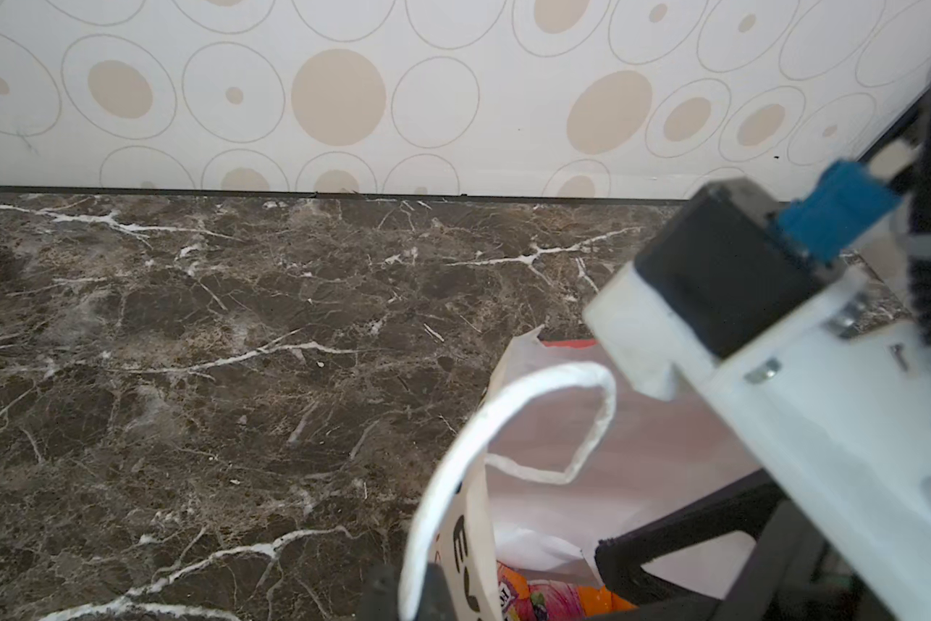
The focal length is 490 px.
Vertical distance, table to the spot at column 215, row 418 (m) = 0.000
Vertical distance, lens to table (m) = 0.395
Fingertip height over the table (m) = 0.290
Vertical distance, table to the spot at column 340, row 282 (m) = 0.000
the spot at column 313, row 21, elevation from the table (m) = 0.169
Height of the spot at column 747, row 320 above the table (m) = 0.324
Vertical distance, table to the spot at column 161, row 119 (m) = 0.065
